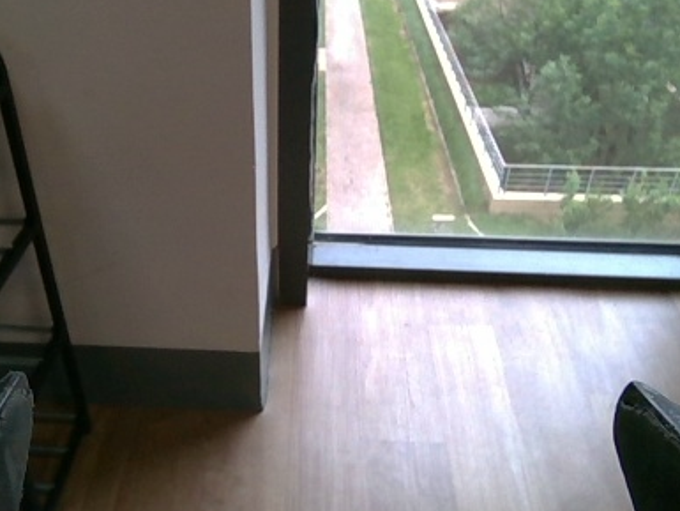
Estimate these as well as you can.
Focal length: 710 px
- Need depth of the spot at (571, 108) from the camera. (in centimetres) Roughly is fine. Digits only.
= 113
- From this vantage point, how far off is the spot at (248, 282)? (in centimetres) Roughly is fine. Digits only.
= 83
- how far is the spot at (248, 282) from the spot at (642, 280) in real life
(in centimetres) Roughly is fine. Digits only.
= 77
- Checking: how far is the spot at (520, 138) from my camera right now? (in centimetres) Roughly is fine. Digits only.
= 116
